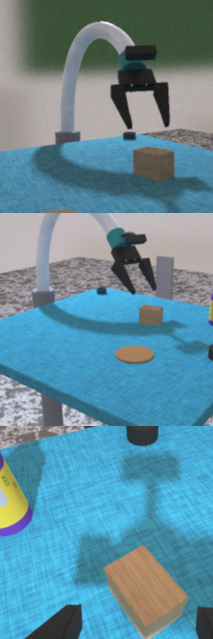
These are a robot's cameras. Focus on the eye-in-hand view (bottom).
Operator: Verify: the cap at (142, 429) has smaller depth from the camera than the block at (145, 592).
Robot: no
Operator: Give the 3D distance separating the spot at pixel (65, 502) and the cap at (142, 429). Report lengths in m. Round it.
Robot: approx. 0.16 m
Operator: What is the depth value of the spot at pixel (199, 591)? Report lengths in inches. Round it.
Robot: approx. 9 in
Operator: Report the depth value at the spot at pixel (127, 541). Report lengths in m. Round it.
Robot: approx. 0.28 m
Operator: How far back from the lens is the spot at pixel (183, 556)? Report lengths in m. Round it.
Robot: approx. 0.26 m
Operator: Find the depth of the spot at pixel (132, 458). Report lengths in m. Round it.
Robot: approx. 0.37 m
